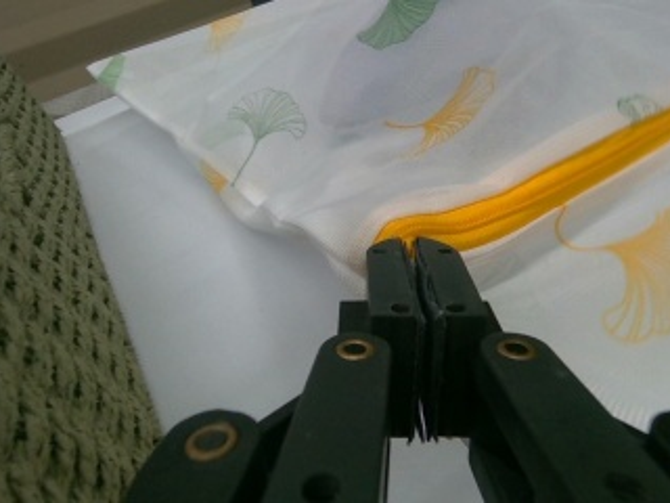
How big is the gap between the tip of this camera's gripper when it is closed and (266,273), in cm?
13.0

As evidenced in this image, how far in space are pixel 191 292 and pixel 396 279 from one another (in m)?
0.17

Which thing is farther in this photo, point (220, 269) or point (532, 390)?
point (220, 269)

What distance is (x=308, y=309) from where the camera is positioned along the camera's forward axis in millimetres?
211

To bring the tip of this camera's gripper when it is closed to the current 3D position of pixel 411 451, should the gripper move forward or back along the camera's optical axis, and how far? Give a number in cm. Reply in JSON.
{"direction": "forward", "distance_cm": 4.4}

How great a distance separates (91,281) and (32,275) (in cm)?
6.1

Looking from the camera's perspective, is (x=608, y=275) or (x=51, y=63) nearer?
(x=608, y=275)

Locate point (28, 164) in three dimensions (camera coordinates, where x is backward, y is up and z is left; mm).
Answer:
(-240, 44, 156)

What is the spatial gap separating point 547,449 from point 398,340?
33 mm

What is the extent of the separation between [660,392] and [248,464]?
161 mm

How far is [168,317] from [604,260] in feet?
0.66

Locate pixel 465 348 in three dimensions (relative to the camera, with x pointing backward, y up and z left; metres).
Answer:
(-0.077, -0.017, -0.023)

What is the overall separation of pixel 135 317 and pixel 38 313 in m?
0.09

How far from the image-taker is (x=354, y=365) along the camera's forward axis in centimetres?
6.8

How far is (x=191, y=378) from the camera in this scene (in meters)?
0.20

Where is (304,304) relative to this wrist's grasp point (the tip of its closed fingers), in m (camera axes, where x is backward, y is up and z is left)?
(-0.100, -0.017, 0.031)

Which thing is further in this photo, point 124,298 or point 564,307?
point 124,298

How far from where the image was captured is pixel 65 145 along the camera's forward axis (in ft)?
1.21

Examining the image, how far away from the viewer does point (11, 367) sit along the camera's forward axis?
0.378ft

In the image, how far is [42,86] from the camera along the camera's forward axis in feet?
4.09

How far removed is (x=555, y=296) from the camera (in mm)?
180

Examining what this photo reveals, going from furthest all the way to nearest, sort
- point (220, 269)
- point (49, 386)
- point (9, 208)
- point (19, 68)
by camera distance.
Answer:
point (19, 68)
point (220, 269)
point (9, 208)
point (49, 386)

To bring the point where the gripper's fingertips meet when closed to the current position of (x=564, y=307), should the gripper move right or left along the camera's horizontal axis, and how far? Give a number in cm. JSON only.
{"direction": "right", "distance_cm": 7.6}

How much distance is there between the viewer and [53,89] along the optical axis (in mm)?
1264

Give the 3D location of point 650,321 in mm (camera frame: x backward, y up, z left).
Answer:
(-169, -27, -123)

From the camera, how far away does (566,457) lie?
4.8cm

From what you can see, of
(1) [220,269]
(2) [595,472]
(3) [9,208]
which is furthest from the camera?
(1) [220,269]
